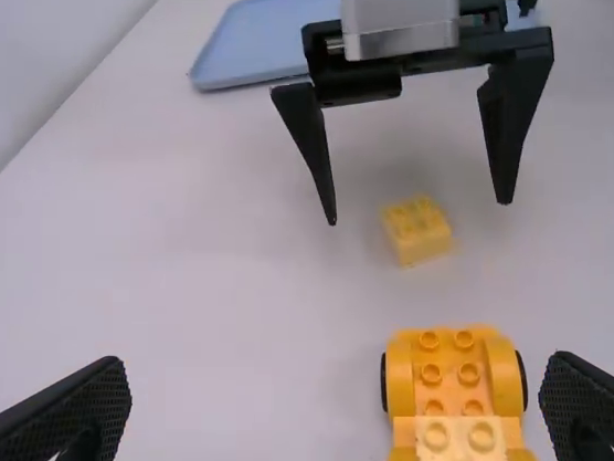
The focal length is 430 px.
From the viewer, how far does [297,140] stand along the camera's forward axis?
0.221m

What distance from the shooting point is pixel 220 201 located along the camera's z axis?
344 mm

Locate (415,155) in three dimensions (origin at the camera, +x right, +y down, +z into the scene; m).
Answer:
(0.085, -0.058, 0.329)

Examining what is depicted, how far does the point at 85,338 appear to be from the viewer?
27.8cm

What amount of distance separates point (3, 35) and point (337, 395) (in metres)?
0.547

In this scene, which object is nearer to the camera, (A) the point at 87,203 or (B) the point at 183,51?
(A) the point at 87,203

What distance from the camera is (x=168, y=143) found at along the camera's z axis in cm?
42.5

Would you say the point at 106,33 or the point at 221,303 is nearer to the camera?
the point at 221,303

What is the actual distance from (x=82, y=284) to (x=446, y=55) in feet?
0.918

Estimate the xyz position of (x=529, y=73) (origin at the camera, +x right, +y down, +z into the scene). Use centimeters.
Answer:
(10.7, -7.5, 19.8)

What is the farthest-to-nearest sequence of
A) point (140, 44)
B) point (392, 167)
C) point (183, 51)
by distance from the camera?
point (140, 44)
point (183, 51)
point (392, 167)

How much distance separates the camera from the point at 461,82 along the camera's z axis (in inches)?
15.26

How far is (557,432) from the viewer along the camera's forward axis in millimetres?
87

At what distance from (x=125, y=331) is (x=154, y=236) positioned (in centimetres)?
8.2

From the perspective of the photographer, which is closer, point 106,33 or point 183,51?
point 183,51

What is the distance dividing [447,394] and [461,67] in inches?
6.09

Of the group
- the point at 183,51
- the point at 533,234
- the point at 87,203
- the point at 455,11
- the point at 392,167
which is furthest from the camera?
the point at 183,51

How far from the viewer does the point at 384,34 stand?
0.160 meters

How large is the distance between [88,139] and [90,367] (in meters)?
0.440

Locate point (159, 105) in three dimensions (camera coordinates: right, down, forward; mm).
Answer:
(-164, -139, 487)

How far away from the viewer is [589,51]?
377 mm

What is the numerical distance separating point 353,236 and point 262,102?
0.219 meters

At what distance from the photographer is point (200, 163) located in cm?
38.9
